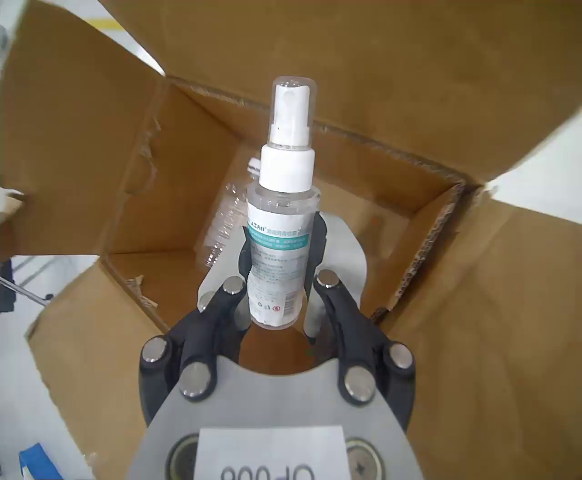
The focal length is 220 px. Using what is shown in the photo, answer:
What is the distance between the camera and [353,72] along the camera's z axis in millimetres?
101

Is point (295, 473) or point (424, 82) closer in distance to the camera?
point (295, 473)

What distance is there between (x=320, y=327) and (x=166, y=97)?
288 millimetres

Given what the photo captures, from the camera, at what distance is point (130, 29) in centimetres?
17.0

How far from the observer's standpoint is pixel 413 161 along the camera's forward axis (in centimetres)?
13.6

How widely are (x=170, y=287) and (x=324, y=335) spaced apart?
0.26 metres

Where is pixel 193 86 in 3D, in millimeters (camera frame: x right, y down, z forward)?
(-91, -150, 215)

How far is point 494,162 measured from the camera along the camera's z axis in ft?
0.33

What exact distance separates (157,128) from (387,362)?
0.30m

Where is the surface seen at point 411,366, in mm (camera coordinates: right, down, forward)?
(39, 40, 63)

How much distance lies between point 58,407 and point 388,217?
1.338 feet

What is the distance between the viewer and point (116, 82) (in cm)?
19.7

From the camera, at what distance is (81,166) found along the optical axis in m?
0.21

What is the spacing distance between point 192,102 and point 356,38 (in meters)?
0.25

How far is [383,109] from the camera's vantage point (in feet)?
0.37

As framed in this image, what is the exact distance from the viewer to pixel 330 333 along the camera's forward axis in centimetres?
7.3

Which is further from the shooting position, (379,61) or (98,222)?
(98,222)

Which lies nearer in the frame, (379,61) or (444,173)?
(379,61)

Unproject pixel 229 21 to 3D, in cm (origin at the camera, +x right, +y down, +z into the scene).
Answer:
(-2.8, -11.4, 11.0)

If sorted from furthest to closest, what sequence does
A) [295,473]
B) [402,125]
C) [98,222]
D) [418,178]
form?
[98,222] > [418,178] > [402,125] > [295,473]

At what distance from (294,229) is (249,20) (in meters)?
0.11

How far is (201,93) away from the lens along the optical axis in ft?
0.71

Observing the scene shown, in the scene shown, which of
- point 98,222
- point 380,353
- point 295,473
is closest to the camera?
point 295,473
